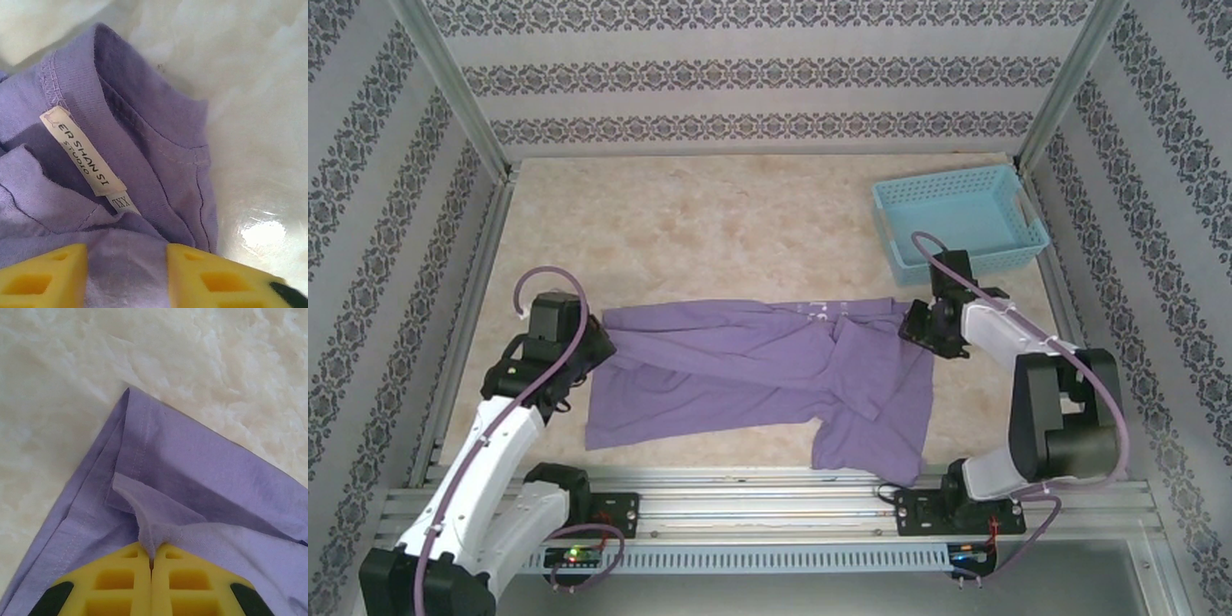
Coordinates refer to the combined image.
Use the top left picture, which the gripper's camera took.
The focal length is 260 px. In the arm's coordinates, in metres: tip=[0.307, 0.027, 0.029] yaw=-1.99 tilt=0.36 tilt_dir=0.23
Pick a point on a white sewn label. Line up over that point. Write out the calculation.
White sewn label: pixel (83, 160)
Spot straight below the gripper: (127, 256)
Gap right in the picture ≈ -0.017 m
Gap up in the picture ≈ 0.034 m
Picture right, in the arm's axes = (cos(yaw), sin(yaw)) = (cos(-1.99), sin(-1.99)) = (-0.407, -0.913)
Picture up, in the arm's axes = (-sin(yaw), cos(yaw)) = (0.913, -0.407)
Move = gap right · picture right + gap up · picture up = -0.017 · (-0.407, -0.913) + 0.034 · (0.913, -0.407) = (0.038, 0.002) m
New position = tip + move = (0.307, 0.027) + (0.038, 0.002) = (0.345, 0.029) m
Distance to move = √(0.038² + 0.002²) = 0.038 m
Lined up to begin with (within 0.02 m)? 0.038 ≥ 0.02, so no
